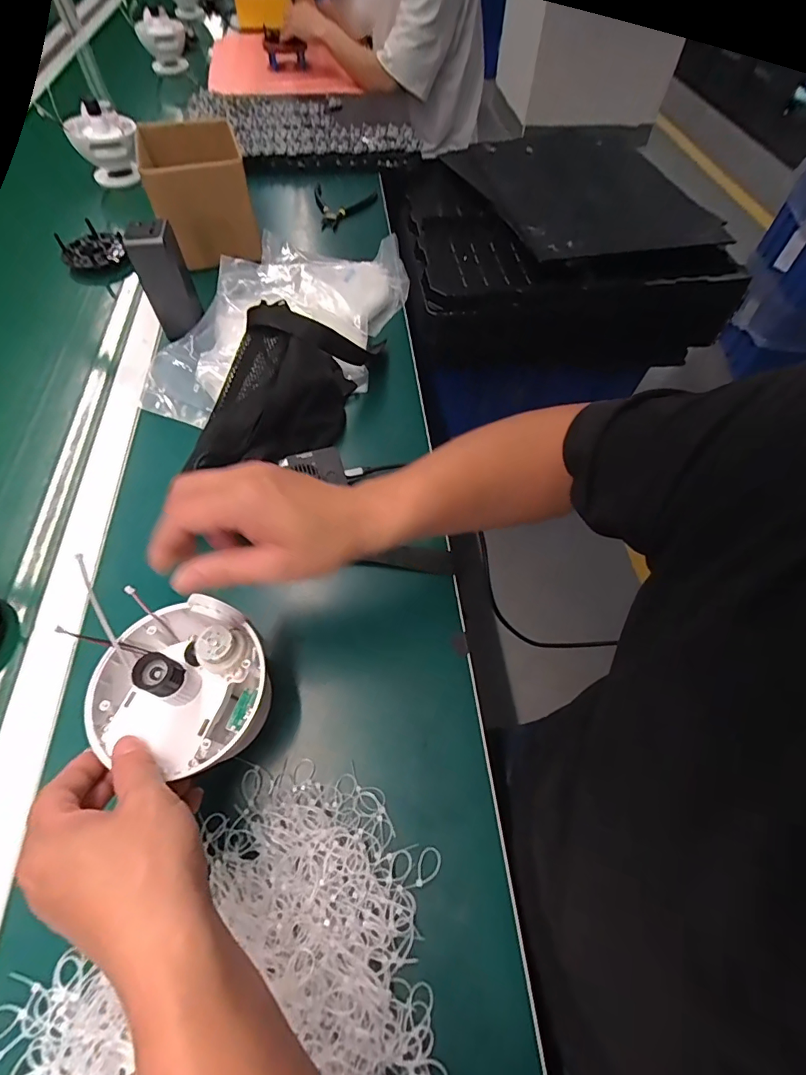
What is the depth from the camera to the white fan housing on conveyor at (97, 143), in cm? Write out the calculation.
Edges: (82, 101), (137, 184)
Physical size across the view ≈ 17.4 cm
Apparent size = sqrt((137 - 82)^2 + (184 - 101)^2) = 100 px
Focal length ≈ 450 px
Distance from the camera = focal length * physical size / apparent size = 450 * 17.4 / 100 = 78.3 cm
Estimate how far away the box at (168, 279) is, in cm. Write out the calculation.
Edges: (137, 222), (184, 336)
Physical size across the view ≈ 15.2 cm
Apparent size = sqrt((184 - 137)^2 + (336 - 222)^2) = 123 px
Distance from the camera = focal length * physical size / apparent size = 450 * 15.2 / 123 = 55.6 cm
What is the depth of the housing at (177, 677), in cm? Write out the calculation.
Edges: (84, 700), (271, 699)
Physical size across the view ≈ 12.8 cm
Apparent size = sqrt((271 - 84)^2 + (700 - 699)^2) = 187 px
Distance from the camera = focal length * physical size / apparent size = 450 * 12.8 / 187 = 30.8 cm
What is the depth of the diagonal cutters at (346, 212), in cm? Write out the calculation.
Edges: (314, 199), (378, 199)
Physical size across the view ≈ 10.8 cm
Apparent size = 378 - 314 = 64 px
Distance from the camera = focal length * physical size / apparent size = 450 * 10.8 / 64 = 75.9 cm
